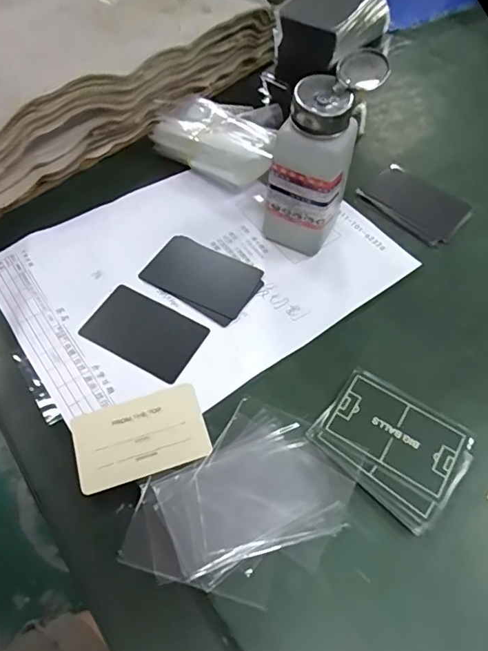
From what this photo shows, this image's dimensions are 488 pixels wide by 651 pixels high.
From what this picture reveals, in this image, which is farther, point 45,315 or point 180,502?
point 45,315

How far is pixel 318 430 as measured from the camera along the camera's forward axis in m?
0.32

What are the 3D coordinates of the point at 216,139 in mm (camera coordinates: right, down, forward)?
(-24, -166, 438)

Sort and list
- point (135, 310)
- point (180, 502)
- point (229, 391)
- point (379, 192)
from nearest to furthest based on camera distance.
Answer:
point (180, 502) → point (229, 391) → point (135, 310) → point (379, 192)

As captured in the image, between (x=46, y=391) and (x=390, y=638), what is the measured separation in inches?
10.26

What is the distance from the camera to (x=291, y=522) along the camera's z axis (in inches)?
11.71

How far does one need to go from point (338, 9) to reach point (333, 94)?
5.87 inches

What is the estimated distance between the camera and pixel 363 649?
0.27 meters

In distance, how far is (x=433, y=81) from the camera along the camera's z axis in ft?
1.81

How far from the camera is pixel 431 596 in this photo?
278mm

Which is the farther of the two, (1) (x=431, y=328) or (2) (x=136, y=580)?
(1) (x=431, y=328)

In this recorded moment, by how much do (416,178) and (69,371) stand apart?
35.8cm

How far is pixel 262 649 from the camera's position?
27.0cm

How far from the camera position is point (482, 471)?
32.0 centimetres

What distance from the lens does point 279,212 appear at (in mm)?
389

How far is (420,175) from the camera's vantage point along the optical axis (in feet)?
1.55

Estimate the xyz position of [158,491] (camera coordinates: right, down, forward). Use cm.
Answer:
(-5.3, 10.3, 30.5)

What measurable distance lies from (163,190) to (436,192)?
0.833 feet

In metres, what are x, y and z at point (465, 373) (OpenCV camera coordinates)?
(0.162, 0.035, 0.359)

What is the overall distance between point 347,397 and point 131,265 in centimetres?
20.1

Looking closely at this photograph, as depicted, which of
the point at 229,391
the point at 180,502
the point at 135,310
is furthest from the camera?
the point at 135,310

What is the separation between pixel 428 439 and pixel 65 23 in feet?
1.91

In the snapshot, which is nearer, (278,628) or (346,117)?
(278,628)
